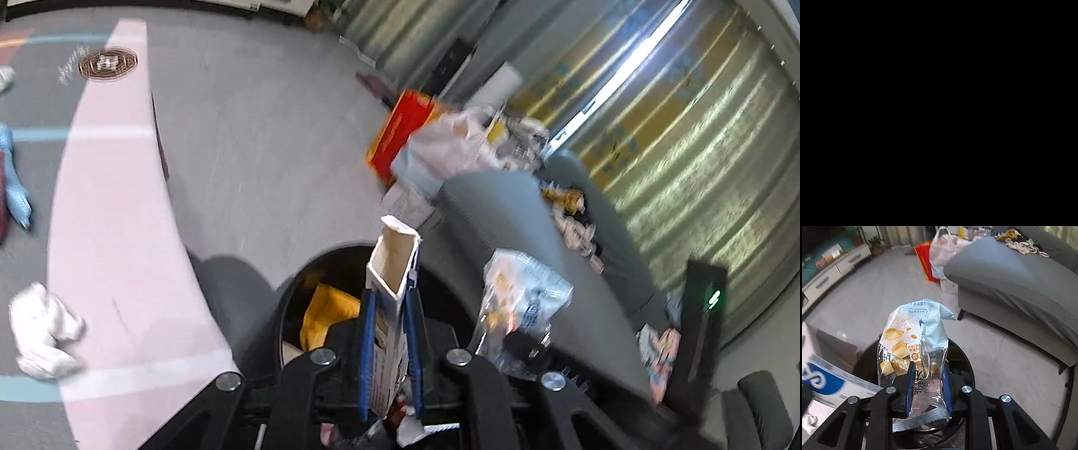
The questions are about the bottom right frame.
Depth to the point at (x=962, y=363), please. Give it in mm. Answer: Roughly 232 mm.
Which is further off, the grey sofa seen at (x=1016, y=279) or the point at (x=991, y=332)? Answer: It would be the point at (x=991, y=332).
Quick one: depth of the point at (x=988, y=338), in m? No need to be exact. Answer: 0.71 m.
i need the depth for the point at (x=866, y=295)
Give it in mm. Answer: It's about 1075 mm away.
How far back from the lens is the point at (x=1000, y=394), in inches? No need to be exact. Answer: About 21 in.
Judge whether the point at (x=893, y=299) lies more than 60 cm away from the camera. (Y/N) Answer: Y.
